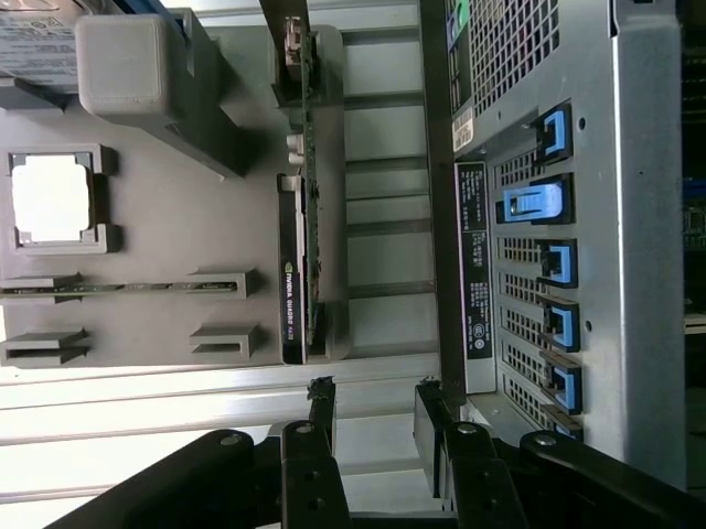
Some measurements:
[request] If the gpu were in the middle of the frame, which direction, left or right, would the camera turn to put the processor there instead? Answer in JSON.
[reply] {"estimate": "left"}
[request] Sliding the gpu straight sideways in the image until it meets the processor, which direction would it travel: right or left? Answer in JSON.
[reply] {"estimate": "left"}
